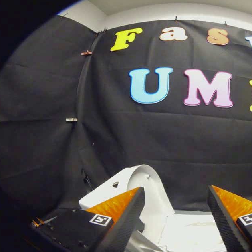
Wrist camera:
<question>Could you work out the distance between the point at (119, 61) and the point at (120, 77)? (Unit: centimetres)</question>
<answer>19cm</answer>
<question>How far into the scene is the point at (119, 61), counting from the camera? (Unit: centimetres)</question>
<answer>103cm</answer>
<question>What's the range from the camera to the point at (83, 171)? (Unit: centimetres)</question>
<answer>124cm</answer>
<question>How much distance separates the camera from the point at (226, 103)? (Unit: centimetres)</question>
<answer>67cm</answer>
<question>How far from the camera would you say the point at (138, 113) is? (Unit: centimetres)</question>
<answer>97cm</answer>
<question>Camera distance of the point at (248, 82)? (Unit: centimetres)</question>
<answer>57cm</answer>
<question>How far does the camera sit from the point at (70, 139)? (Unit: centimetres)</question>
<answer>112cm</answer>
